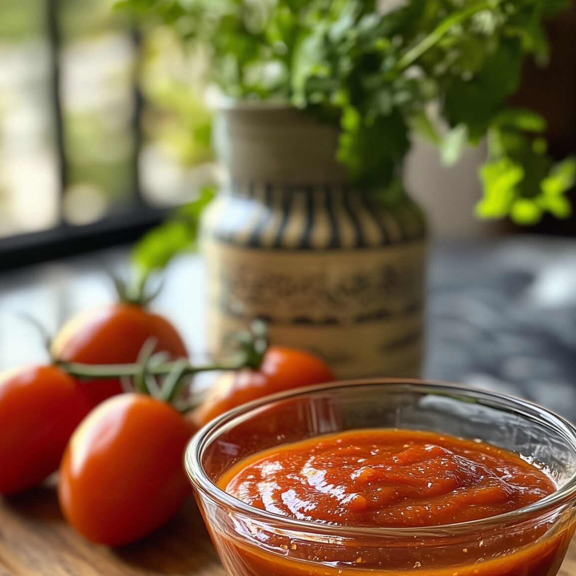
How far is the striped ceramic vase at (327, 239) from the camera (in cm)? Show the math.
Edge pixels: (334, 127), (334, 372)
Real size ≈ 12.1 cm
Apparent size = 372 - 127 = 245 px
Focal length ≈ 990 px
Depth = focal length × real size / apparent size = 990 × 12.1 / 245 = 48.9 cm
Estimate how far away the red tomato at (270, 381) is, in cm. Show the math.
Edge pixels: (191, 416), (329, 367)
Real size ≈ 6.3 cm
Apparent size = √((329 - 191)² + (416 - 367)²) = 146 px
Depth = focal length × real size / apparent size = 990 × 6.3 / 146 = 42.7 cm
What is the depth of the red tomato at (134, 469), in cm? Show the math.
Edge pixels: (123, 393), (123, 545)
Real size ≈ 5.9 cm
Apparent size = 545 - 393 = 152 px
Depth = focal length × real size / apparent size = 990 × 5.9 / 152 = 38.4 cm
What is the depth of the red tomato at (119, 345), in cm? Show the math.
Edge pixels: (78, 386), (177, 331)
Real size ≈ 5.4 cm
Apparent size = √((177 - 78)² + (386 - 331)²) = 113 px
Depth = focal length × real size / apparent size = 990 × 5.4 / 113 = 47.3 cm
